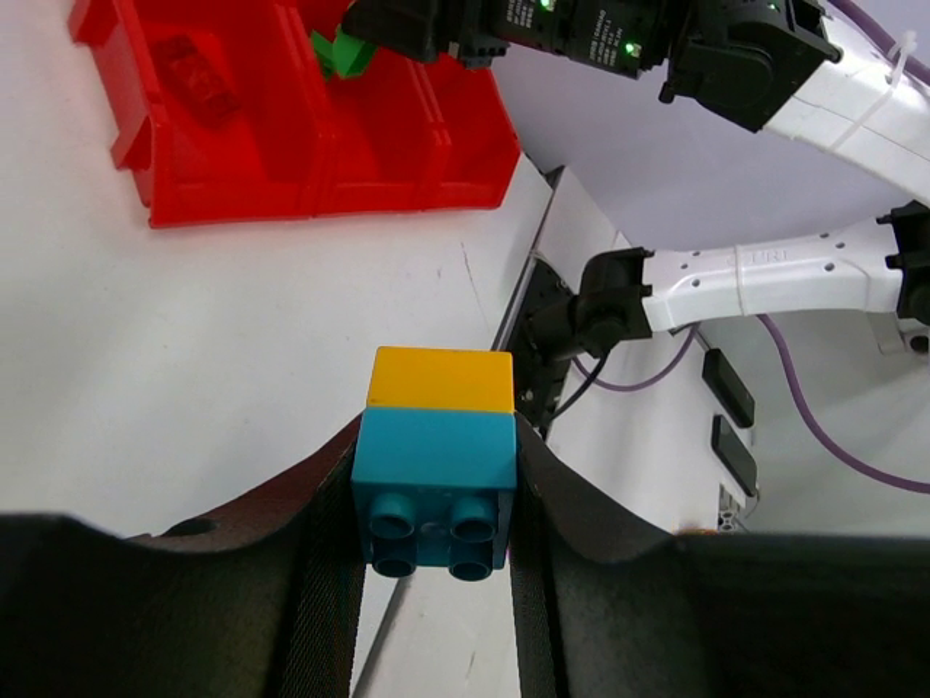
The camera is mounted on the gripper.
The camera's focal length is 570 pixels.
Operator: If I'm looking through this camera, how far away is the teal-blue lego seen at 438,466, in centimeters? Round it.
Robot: 11
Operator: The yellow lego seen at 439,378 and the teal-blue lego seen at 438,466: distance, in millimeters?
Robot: 23
